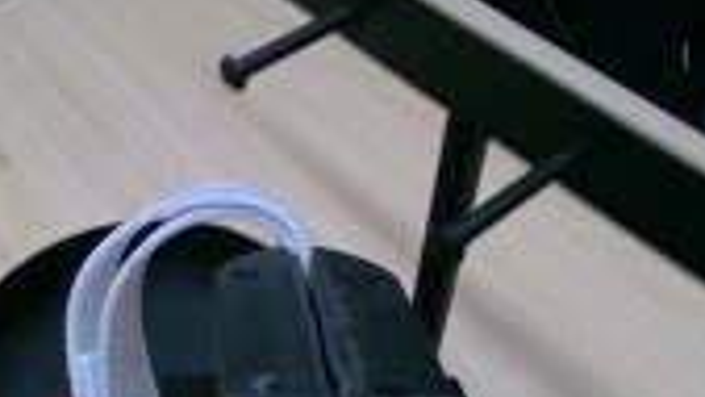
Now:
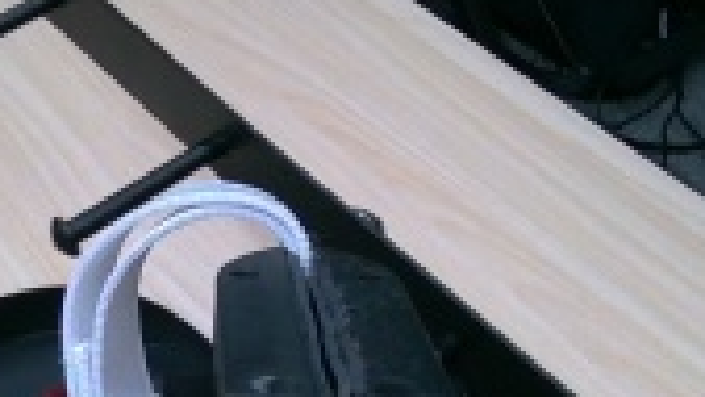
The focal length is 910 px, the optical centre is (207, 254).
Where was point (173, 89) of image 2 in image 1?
out of view
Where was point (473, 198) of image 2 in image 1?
hidden
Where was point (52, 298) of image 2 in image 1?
hidden
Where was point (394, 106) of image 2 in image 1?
hidden
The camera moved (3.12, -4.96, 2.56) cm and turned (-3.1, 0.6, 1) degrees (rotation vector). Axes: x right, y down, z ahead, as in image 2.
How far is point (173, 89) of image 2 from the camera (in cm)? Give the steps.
Same point in image 1: out of view, so can't triangulate
Depth by eye ≈ 20.2 cm
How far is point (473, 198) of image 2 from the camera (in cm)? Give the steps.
Same point in image 1: hidden, so can't triangulate
Depth by eye ≈ 43.8 cm
